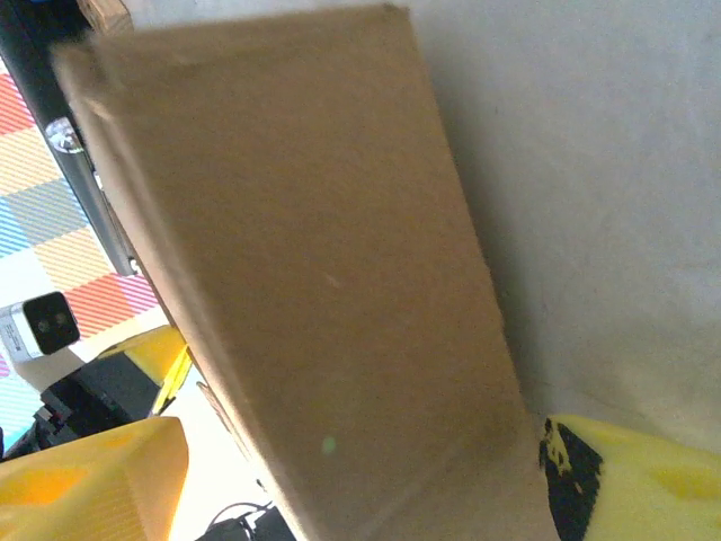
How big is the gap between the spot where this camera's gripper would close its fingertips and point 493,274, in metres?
0.048

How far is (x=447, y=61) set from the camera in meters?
0.087

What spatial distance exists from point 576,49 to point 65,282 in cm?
85.1

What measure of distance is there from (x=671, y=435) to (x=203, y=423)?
89.2 centimetres

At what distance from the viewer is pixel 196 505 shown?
2.807 ft

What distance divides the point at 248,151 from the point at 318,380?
1.53 inches

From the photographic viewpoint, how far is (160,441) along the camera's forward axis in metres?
0.084

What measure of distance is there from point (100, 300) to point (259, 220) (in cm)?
81.9

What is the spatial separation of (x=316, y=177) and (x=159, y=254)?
2.6 cm

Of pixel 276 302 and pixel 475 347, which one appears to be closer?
pixel 276 302

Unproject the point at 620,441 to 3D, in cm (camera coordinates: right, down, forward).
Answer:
(4.6, 2.9, 7.6)

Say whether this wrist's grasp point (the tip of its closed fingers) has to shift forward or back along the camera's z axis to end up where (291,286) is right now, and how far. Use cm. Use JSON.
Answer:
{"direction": "back", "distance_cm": 2.2}

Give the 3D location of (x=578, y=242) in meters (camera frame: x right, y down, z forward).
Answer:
(0.041, -0.005, 0.081)

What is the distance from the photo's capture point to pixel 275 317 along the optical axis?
0.232 feet

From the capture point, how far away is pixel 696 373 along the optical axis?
0.074 m

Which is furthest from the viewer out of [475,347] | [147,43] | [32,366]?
[32,366]

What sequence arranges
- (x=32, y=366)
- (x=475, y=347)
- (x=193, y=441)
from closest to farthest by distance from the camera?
(x=475, y=347), (x=32, y=366), (x=193, y=441)

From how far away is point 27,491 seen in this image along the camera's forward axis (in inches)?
2.77

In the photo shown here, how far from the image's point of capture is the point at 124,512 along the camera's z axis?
7.2 centimetres

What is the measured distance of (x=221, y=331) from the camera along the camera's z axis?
0.067m

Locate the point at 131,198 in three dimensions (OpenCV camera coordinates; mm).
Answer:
(-31, -10, 61)

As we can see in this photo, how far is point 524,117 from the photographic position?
0.079m

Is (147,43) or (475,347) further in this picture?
(475,347)

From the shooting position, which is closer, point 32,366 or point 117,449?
point 117,449

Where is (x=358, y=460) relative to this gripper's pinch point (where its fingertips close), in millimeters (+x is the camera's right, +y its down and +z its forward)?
(-1, 0, -11)

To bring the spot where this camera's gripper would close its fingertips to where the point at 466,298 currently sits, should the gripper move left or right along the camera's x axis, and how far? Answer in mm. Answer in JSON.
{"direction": "right", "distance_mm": 21}

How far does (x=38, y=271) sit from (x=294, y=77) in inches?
32.64
